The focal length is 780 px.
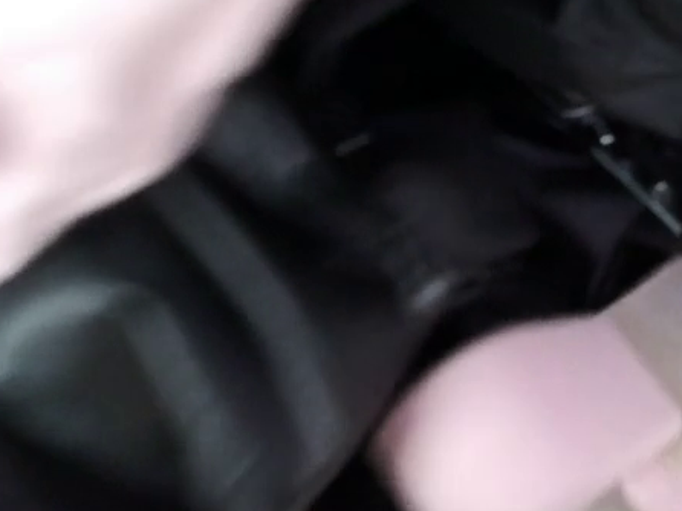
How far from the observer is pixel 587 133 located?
0.134 meters

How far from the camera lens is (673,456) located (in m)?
0.140

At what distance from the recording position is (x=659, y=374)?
143mm

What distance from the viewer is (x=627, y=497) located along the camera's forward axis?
14.1 centimetres

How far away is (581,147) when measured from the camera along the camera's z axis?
134 mm

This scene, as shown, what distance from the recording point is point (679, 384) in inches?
5.55
